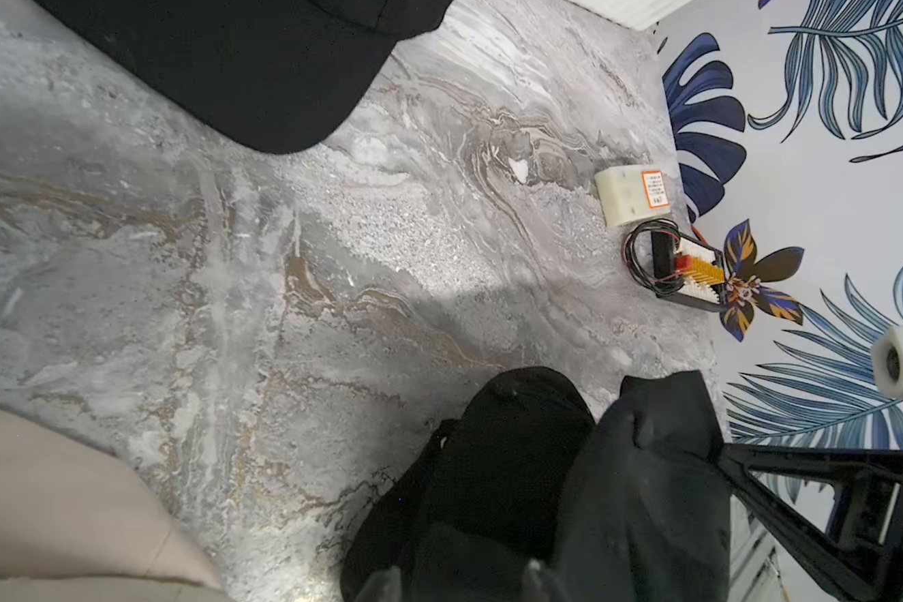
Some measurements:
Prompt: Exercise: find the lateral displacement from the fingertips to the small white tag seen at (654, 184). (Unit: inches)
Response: That's 7.4 inches right.

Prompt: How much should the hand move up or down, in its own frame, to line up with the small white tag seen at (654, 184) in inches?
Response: Just 0.5 inches up.

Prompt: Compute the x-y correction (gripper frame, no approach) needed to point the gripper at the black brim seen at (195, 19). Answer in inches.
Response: It's 4.6 inches left and 4.5 inches up.

